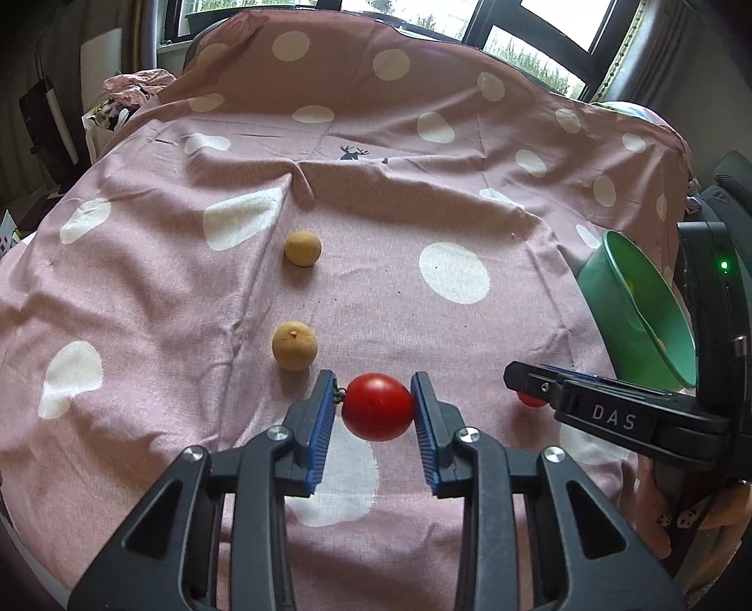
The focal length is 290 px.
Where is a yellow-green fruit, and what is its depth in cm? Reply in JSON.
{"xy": [293, 342], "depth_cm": 14.6}
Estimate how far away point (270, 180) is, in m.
0.218
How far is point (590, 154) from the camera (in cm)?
43.7
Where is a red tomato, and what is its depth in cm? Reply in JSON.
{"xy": [377, 406], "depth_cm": 10.0}
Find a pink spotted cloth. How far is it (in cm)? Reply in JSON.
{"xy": [455, 189], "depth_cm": 27.1}
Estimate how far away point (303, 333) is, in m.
0.151
